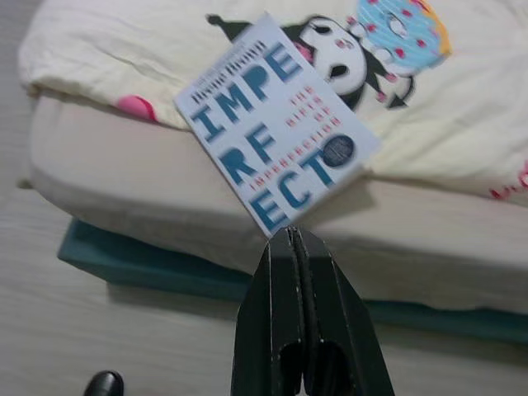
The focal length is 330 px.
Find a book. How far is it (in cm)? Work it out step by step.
Location: (275, 161)
Endpoints: (218, 166), (325, 81)
Apparent span = sqrt((325 - 218)^2 + (166 - 81)^2) = 137 px
True span: about 14.5 cm
Depth = focal length * true span / apparent span = 330 * 14.5 / 137 = 34.9 cm
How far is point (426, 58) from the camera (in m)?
0.405
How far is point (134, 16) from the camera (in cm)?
42.4
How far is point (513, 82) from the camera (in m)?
0.391
